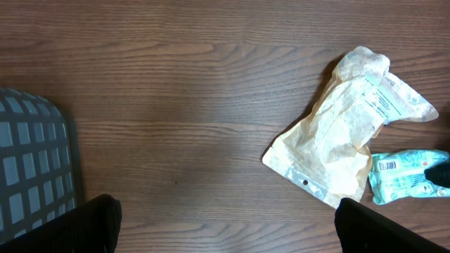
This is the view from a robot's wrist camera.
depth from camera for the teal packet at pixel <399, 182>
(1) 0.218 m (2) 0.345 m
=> 2
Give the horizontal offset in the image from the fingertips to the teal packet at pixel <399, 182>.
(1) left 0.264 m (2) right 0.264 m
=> 2
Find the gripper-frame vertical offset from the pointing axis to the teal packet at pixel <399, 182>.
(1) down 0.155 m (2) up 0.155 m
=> 1
